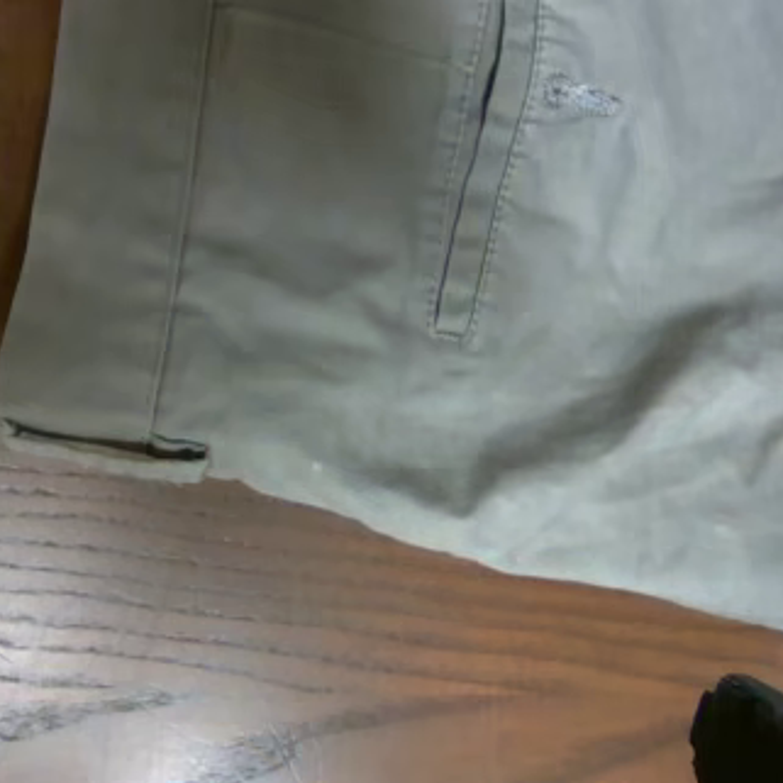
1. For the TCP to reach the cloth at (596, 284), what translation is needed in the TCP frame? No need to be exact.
Right: 80 mm, then up: 11 mm, then forward: 160 mm
